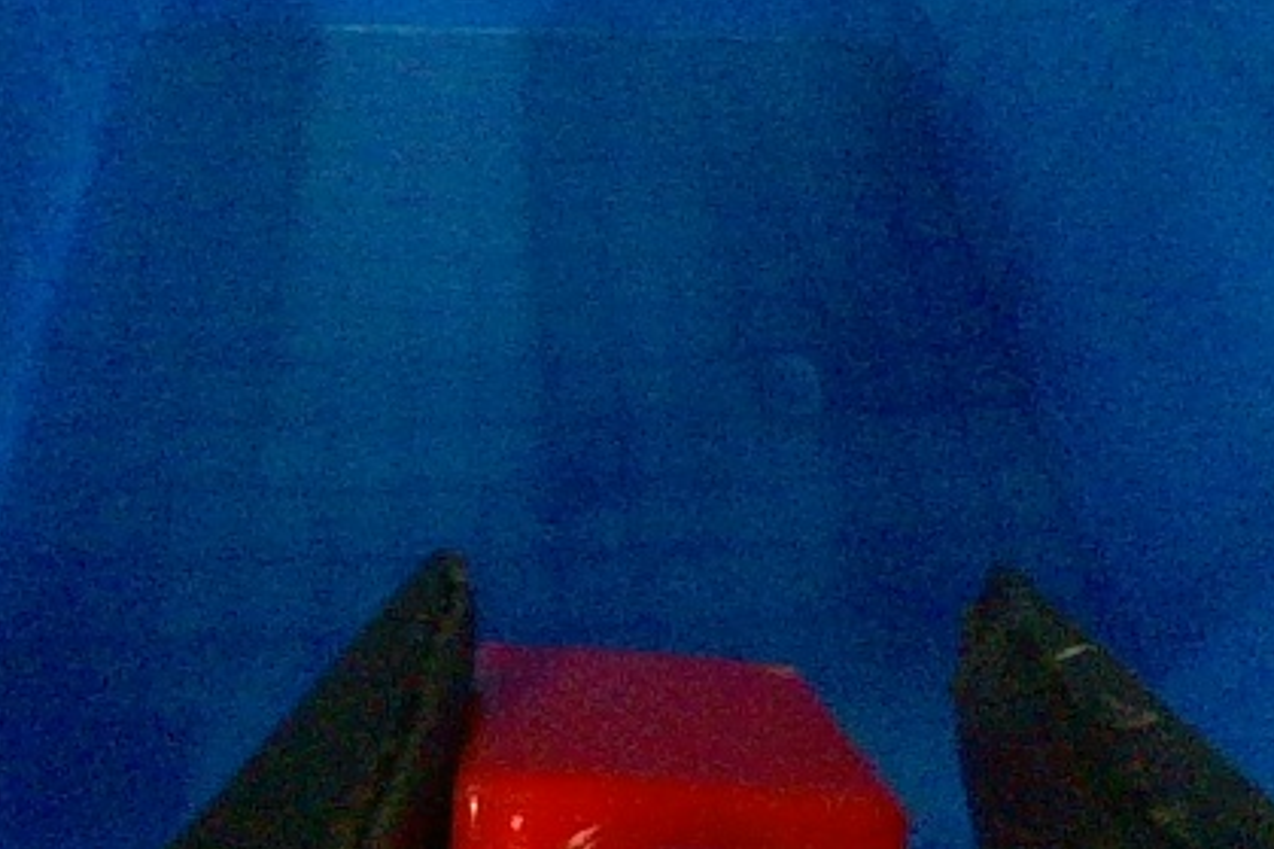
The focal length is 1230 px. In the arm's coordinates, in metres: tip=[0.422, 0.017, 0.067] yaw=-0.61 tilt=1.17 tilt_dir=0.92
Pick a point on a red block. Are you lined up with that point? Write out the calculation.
Red block: at (655, 847)
Spot straight below the gripper: (703, 620)
Gap right in the picture ≈ -0.006 m
Gap up in the picture ≈ -0.021 m
Picture right, in the arm's axes = (cos(yaw), sin(yaw)) = (cos(-0.61), sin(-0.61)) = (0.820, -0.573)
Picture up, in the arm's axes = (-sin(yaw), cos(yaw)) = (0.573, 0.820)
Move = gap right × picture right + gap up × picture up = -0.006 × (0.820, -0.573) + (-0.021) × (0.573, 0.820) = (-0.017, -0.014) m
Goal = tip + move = (0.422, 0.017) + (-0.017, -0.014) = (0.405, 0.003) m
Length of the move = √((-0.017)² + (-0.014)²) = 0.022 m
Lined up (within 0.02 m)? 0.022 ≥ 0.02, so no
